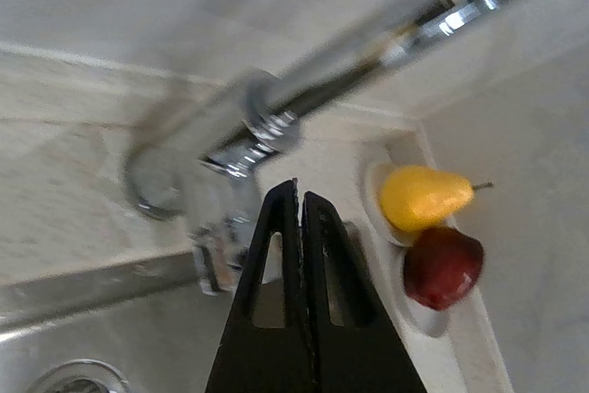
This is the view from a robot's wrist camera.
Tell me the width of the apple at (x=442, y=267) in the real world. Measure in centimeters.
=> I'd put it at 7.5 cm.
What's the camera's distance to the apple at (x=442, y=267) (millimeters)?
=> It's 440 mm away.
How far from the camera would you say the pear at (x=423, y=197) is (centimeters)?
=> Around 46.1 cm.
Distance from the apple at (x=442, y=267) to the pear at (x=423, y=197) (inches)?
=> 3.0 in or so.
